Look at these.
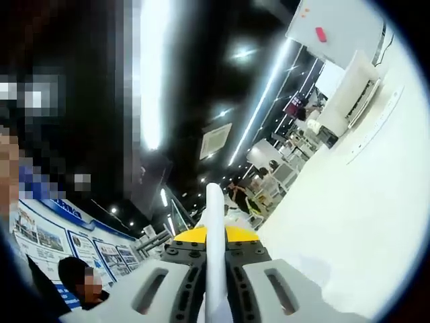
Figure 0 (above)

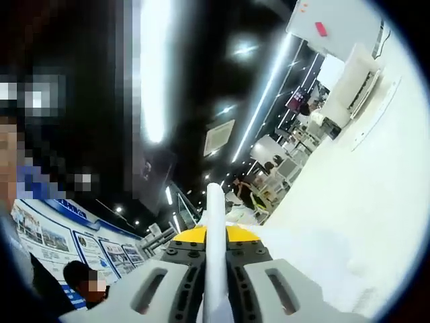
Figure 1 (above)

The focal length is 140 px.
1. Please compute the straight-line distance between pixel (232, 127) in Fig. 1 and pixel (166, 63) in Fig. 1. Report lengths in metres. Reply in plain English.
~2.5 m
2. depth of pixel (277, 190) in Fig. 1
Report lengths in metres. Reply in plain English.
3.4 m.
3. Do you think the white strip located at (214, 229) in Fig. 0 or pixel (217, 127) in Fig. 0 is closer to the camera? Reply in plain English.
The nearer one is the white strip located at (214, 229) in Fig. 0.
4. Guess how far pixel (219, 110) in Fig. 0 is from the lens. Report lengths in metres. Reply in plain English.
Its depth is about 3.0 m.
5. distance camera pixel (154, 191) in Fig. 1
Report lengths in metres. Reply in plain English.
The depth is 0.8 m.
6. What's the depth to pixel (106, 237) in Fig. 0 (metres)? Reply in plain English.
That's 2.1 m.
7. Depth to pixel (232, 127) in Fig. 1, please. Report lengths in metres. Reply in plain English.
I'd estimate 3.8 m.
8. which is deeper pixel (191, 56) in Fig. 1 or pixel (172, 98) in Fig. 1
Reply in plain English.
Pixel (172, 98) in Fig. 1 is further away.
